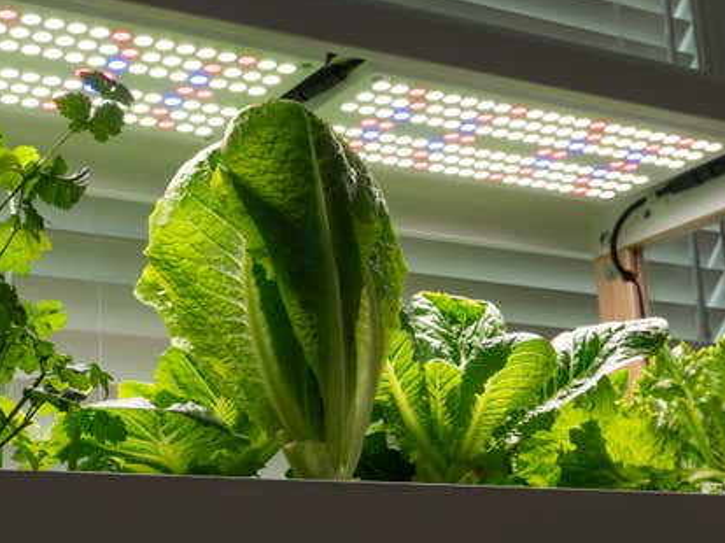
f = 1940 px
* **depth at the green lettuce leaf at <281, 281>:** 1124 mm.
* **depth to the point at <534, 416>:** 1226 mm.
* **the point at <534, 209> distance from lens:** 1621 mm.
